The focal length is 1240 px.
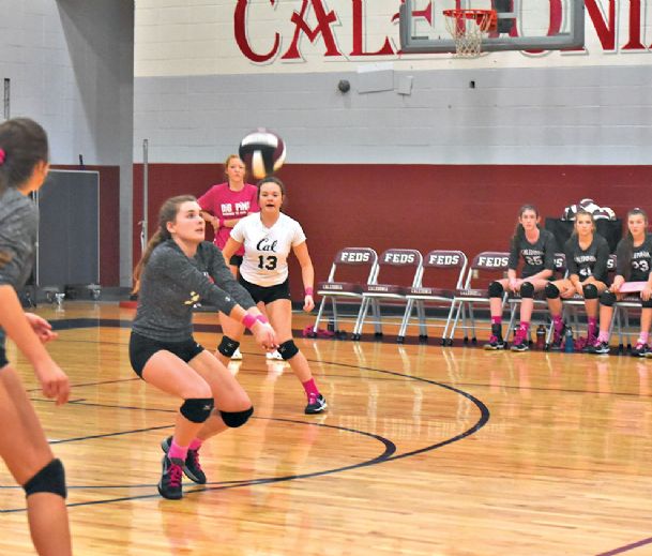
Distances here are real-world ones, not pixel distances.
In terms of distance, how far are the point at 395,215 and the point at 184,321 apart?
10.5 meters

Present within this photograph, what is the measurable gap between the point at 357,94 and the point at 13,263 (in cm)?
1297

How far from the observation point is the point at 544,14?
1490cm

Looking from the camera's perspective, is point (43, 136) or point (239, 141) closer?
point (43, 136)

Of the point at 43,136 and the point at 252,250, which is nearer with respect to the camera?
the point at 43,136

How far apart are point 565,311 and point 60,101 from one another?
8838 millimetres

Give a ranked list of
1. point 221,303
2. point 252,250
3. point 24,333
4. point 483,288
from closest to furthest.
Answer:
point 24,333
point 221,303
point 252,250
point 483,288

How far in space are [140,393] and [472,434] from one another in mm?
3016

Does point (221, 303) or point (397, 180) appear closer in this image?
point (221, 303)

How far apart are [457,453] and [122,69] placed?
13288mm

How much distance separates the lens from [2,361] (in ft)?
13.0

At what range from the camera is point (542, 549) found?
523cm

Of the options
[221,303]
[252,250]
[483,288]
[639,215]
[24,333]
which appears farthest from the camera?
[483,288]

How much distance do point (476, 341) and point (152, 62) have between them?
6.76m

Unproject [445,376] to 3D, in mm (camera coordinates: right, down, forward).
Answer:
(1081, 888, 11141)

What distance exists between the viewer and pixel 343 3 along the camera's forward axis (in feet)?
54.4

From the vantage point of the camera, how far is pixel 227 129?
17422 millimetres

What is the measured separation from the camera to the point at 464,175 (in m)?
16.2

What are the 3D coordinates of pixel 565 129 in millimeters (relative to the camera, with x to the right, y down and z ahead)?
(3021, -1875, 15570)

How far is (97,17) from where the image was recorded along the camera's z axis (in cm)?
1903

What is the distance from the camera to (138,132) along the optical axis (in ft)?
59.1

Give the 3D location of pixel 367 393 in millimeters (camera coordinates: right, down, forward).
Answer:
(340, 941, 10062)

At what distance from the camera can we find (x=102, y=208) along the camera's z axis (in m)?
19.2
